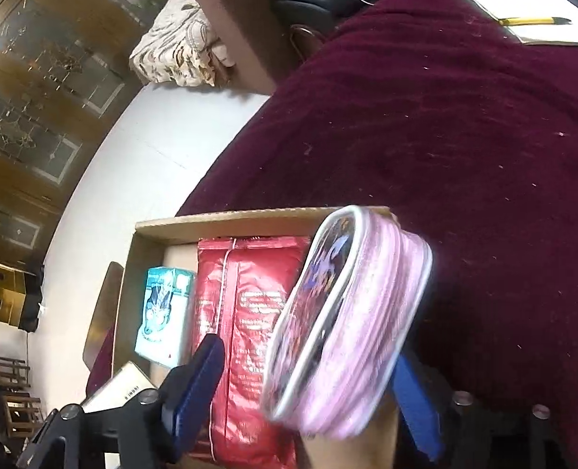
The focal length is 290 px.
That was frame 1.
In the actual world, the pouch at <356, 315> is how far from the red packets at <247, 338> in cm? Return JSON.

{"result_cm": 9.1}

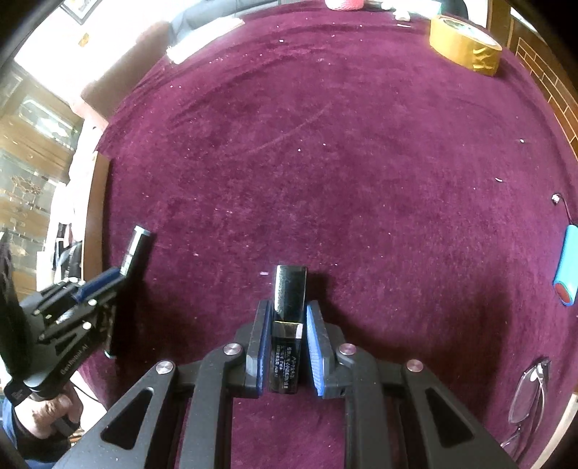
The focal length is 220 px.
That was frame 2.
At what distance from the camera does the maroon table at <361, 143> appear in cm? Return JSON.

{"result_cm": 15.5}

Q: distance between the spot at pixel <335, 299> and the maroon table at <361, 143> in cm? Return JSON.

{"result_cm": 12.0}

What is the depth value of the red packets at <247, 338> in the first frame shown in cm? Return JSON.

{"result_cm": 16.9}

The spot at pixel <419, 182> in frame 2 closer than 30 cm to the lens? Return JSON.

{"result": true}

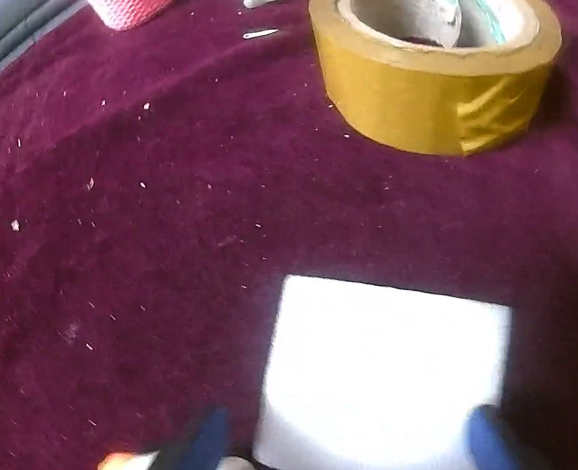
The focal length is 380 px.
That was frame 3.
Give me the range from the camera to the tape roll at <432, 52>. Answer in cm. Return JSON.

{"result_cm": 12.2}

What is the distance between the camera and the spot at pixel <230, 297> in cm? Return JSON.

{"result_cm": 15.7}

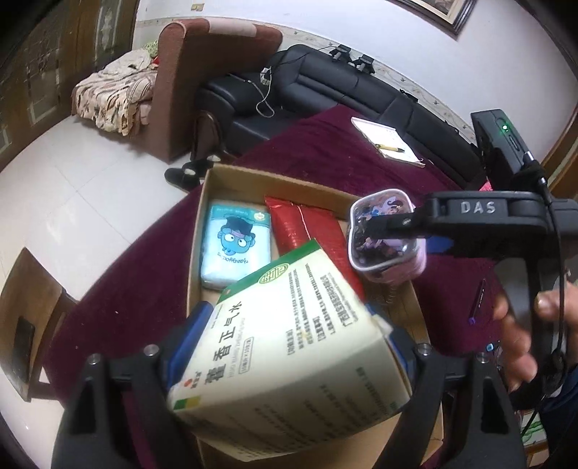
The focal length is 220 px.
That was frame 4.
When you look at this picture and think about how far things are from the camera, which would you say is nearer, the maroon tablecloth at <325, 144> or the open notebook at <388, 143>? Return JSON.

{"result": "maroon tablecloth"}

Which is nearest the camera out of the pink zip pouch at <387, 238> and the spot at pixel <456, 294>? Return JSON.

{"result": "pink zip pouch at <387, 238>"}

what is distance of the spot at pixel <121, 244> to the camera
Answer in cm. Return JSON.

{"result_cm": 88.6}

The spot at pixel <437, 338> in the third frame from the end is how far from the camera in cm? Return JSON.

{"result_cm": 10.8}

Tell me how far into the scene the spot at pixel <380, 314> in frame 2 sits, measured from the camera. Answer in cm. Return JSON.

{"result_cm": 12.4}

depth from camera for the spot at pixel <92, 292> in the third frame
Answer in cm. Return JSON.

{"result_cm": 18.1}

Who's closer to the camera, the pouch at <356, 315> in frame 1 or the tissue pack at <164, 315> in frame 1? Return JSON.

{"result": "pouch"}

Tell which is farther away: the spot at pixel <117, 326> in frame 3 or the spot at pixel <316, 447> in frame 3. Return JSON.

{"result": "spot at pixel <117, 326> in frame 3"}

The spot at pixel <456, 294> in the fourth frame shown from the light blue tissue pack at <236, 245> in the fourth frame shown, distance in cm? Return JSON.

{"result_cm": 35.6}

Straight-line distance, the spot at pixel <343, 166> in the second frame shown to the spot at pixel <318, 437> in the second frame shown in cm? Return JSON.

{"result_cm": 19.9}

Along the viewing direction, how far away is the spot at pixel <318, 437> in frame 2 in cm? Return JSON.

{"result_cm": 11.3}

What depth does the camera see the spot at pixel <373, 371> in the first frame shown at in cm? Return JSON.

{"result_cm": 9.9}

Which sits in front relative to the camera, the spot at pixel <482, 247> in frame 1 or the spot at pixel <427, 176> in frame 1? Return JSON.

{"result": "spot at pixel <482, 247> in frame 1"}

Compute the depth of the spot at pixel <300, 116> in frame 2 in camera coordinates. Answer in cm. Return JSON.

{"result_cm": 17.9}

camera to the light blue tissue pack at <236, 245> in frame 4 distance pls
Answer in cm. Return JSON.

{"result_cm": 17.4}

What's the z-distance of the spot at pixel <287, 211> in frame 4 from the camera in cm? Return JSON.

{"result_cm": 21.6}

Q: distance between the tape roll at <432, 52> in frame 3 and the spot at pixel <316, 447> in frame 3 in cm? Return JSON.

{"result_cm": 14.6}

